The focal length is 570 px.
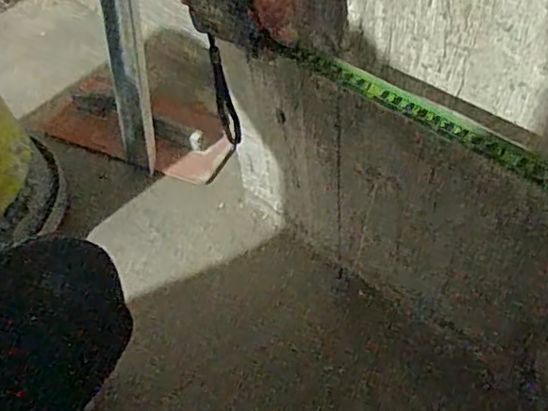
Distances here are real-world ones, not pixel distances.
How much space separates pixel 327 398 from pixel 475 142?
0.408 meters

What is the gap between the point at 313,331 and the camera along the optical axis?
0.703 metres

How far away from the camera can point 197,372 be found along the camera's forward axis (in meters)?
0.679

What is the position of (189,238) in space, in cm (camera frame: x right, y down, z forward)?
(-11.7, 4.6, 79.9)

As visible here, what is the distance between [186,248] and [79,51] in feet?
1.758

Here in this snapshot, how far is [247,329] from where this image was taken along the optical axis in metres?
0.710

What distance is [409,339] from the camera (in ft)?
2.180

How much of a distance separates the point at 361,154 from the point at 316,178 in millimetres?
100

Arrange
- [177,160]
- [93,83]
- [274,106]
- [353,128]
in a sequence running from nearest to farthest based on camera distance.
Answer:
[353,128] < [274,106] < [177,160] < [93,83]

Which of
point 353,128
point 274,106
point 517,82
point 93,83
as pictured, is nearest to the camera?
point 517,82

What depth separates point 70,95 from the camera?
100.0 centimetres

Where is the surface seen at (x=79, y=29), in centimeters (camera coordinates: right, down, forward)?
(-38.2, -34.6, 114.1)

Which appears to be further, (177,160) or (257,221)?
(177,160)

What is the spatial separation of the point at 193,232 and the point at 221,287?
102 millimetres

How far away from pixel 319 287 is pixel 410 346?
5.21 inches

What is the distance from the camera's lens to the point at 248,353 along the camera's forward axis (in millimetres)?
694

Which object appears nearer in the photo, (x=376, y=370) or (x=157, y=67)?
(x=376, y=370)

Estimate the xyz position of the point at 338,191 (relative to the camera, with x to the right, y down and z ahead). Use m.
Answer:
(0.070, -0.015, 0.627)

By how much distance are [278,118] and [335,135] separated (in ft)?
0.248

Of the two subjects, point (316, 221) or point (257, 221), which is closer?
point (316, 221)

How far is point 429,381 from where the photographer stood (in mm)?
637

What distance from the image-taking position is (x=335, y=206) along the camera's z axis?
2.131ft

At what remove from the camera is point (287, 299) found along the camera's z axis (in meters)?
0.727
